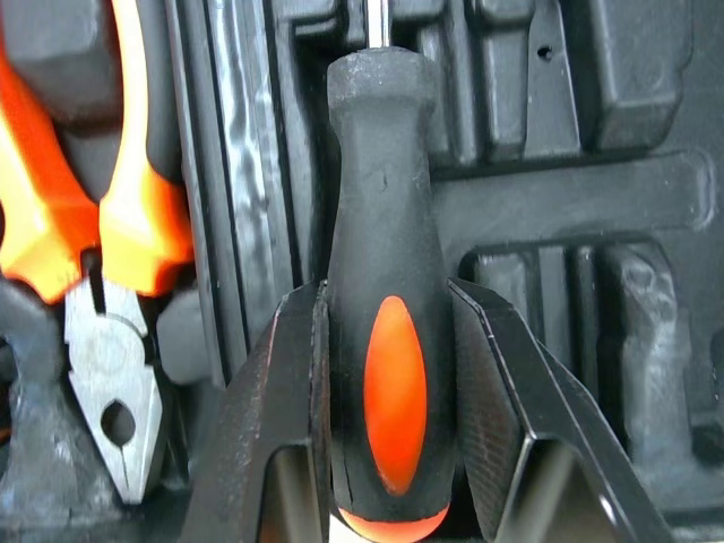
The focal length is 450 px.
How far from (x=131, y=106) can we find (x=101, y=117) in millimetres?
18

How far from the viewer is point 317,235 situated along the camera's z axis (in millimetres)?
101

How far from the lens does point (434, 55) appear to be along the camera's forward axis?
105 millimetres

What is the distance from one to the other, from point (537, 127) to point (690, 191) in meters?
0.05

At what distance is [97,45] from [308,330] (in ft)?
0.30

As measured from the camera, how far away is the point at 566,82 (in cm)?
11.2

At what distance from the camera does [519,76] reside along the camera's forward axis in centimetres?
10.8

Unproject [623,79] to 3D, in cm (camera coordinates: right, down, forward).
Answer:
(6.2, -4.6, 10.6)

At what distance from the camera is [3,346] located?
12.6 cm

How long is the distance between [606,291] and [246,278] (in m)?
0.09

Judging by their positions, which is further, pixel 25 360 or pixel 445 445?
pixel 25 360

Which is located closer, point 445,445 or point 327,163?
point 445,445

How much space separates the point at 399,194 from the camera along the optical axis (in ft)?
0.29

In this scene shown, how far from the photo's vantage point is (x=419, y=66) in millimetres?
94

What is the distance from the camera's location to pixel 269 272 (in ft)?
0.33

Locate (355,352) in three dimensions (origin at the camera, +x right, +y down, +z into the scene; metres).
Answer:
(-0.001, 0.015, 0.081)

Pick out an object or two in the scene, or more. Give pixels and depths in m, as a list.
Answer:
- screwdriver (389, 341): 0.079 m

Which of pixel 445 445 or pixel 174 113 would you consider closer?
pixel 445 445
